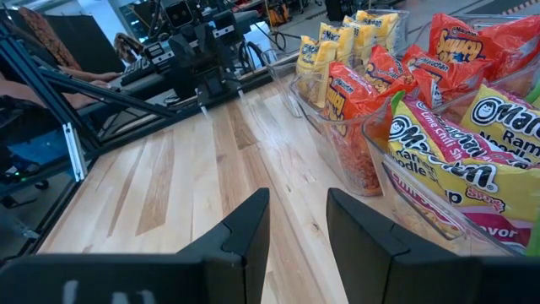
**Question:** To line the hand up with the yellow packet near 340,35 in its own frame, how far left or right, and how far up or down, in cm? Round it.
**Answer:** right 11cm; up 8cm

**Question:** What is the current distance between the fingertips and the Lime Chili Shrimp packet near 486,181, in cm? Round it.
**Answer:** 11cm

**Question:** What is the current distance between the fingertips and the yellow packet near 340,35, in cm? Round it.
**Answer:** 45cm

